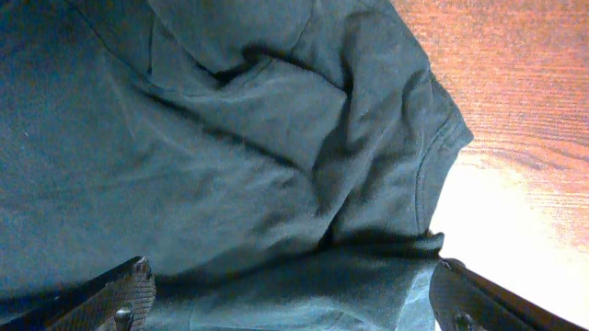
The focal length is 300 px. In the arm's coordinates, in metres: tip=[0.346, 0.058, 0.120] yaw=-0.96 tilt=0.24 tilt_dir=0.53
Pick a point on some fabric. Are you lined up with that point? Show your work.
Fabric: pixel (236, 134)
Where the gripper would land: (289, 177)
Error right in the image: about -0.039 m
Error up in the image: about 0.032 m
Image right, in the arm's axes = (cos(yaw), sin(yaw)) = (cos(-0.96), sin(-0.96)) = (0.574, -0.819)
Image up, in the arm's axes = (-sin(yaw), cos(yaw)) = (0.819, 0.574)
Move = error right * image right + error up * image up = -0.039 * (0.574, -0.819) + 0.032 * (0.819, 0.574) = (0.004, 0.050) m
Goal = tip + move = (0.346, 0.058) + (0.004, 0.050) = (0.350, 0.108) m
Distance to move = sqrt(0.004^2 + 0.050^2) = 0.050 m
Lined up (within 0.02 m)? 0.050 >= 0.02, so no
